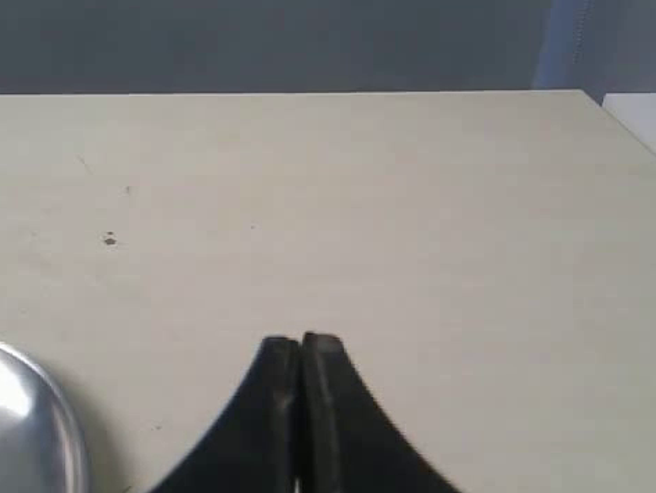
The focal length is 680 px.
The estimated depth of point <204, 256> from the camera is 0.468 metres.
Of point <56, 17> and point <402, 264>, the one in front from the camera's view is point <402, 264>.
The depth of point <298, 258> is 0.471 metres.
Taking depth into account, point <402, 264> and point <204, 256> are 0.136 metres apart.
From the viewpoint of this photo, point <376, 139> is 0.615 metres away.
